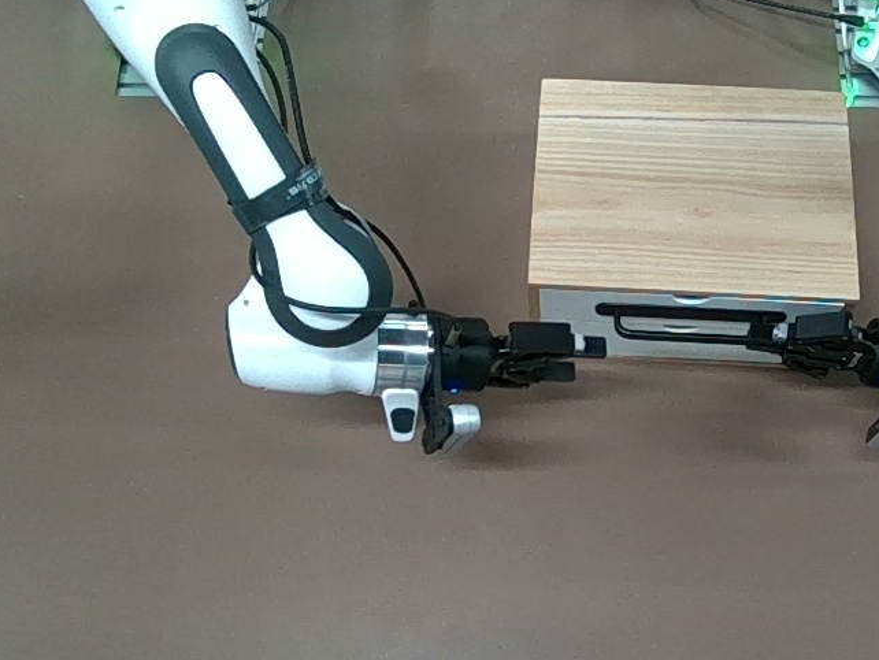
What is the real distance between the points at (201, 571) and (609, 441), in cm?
50.8
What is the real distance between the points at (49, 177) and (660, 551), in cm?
96.4
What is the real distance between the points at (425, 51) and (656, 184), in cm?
49.8
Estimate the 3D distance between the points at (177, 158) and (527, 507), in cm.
69.0
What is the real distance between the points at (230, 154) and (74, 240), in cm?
66.6
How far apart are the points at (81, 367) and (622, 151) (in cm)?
72.8
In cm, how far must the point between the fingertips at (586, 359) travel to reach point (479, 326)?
12.8
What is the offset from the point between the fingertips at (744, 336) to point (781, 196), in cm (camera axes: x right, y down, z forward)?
3.9, -15.1, -0.4
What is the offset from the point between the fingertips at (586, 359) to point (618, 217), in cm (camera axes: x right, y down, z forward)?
3.5, -15.4, 2.5
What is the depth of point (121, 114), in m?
1.258
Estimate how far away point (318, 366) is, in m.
0.807
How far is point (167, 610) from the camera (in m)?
1.033
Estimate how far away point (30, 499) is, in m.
1.079
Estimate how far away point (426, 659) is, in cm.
101.6
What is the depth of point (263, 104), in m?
0.659
